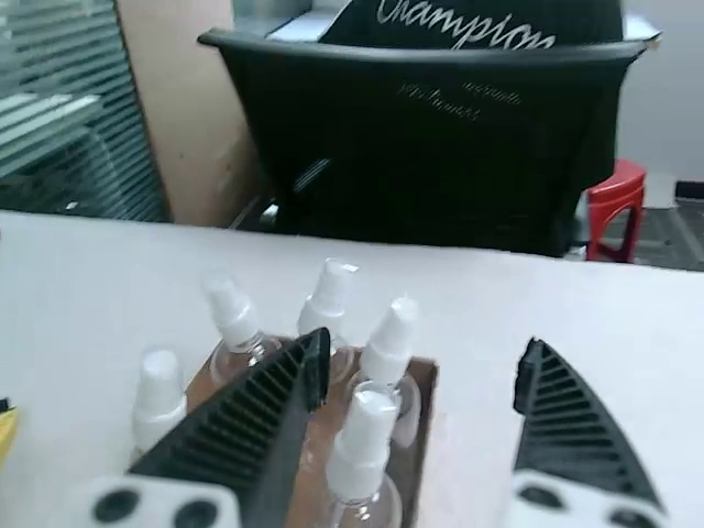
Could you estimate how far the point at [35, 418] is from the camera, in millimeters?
399 mm.

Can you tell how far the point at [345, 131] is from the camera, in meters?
0.61 m.

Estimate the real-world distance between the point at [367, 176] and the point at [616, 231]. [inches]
52 in.

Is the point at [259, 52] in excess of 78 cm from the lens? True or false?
False.

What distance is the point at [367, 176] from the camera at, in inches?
26 in.

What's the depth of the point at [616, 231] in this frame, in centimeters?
165 cm.

